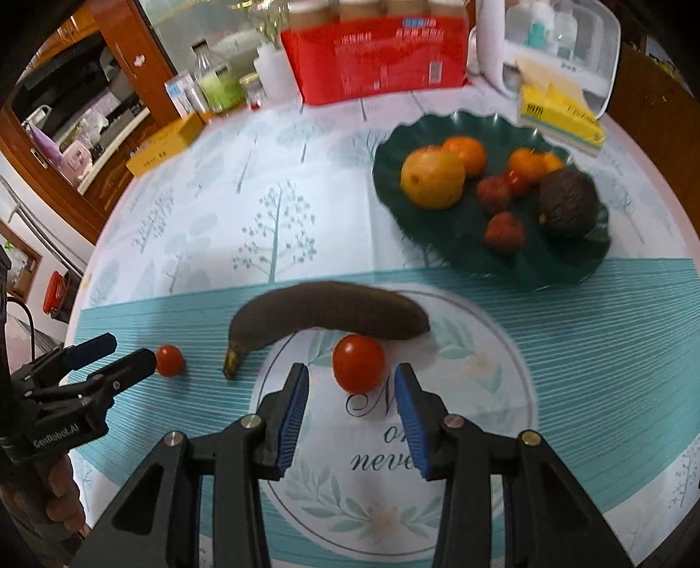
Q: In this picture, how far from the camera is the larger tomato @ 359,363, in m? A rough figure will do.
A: It's about 0.15 meters away.
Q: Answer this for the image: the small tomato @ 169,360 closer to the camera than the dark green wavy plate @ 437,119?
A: Yes.
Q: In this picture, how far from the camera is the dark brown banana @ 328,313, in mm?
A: Estimated at 167 millimeters.
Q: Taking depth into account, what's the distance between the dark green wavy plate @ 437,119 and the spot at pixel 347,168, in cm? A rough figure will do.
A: ~13 centimeters
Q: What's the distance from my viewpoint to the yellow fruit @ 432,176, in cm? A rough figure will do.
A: I'd estimate 18 centimeters.
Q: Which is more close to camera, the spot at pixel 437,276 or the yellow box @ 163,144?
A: The spot at pixel 437,276.
